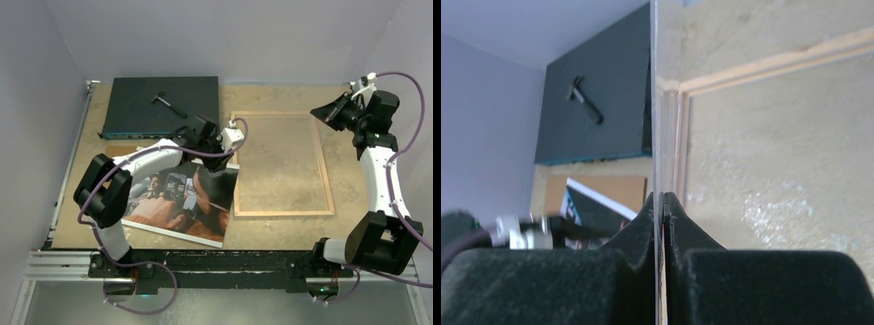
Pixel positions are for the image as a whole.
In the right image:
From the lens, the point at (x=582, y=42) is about 76 cm away.
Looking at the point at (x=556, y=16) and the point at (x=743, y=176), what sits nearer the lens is the point at (x=743, y=176).
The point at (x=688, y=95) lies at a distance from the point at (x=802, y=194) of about 25 cm.
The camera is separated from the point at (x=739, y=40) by 45 cm.
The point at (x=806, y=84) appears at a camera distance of 36 cm.
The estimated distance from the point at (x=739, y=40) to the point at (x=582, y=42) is 46 cm.
